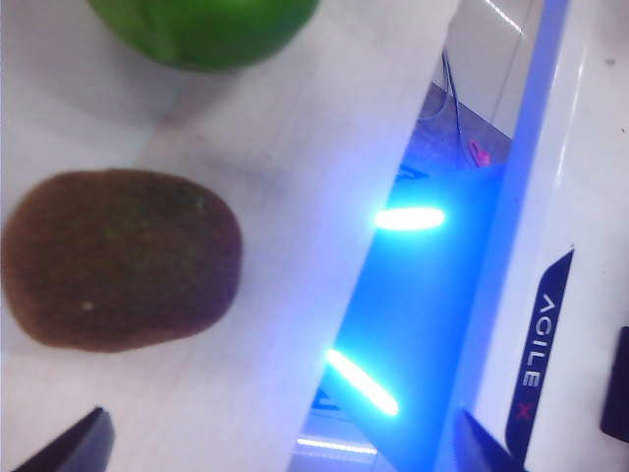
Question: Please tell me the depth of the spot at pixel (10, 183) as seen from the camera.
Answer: The range from the camera to the spot at pixel (10, 183) is 15.3 cm.

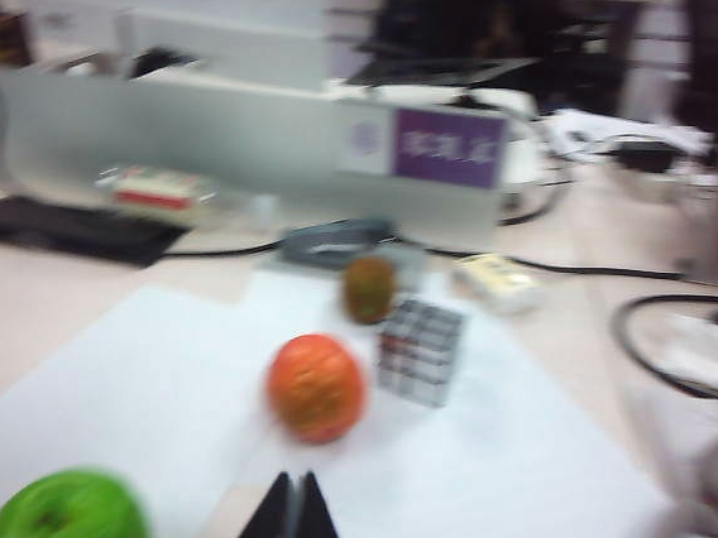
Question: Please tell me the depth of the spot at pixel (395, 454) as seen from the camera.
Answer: The range from the camera to the spot at pixel (395, 454) is 42.2 cm.

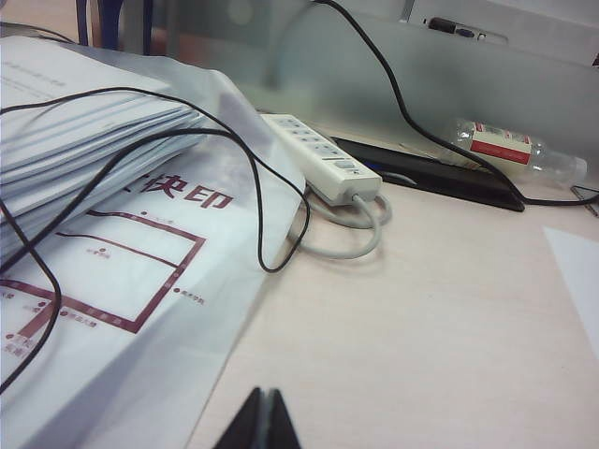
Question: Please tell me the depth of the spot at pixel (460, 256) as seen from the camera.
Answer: The range from the camera to the spot at pixel (460, 256) is 42.1 cm.

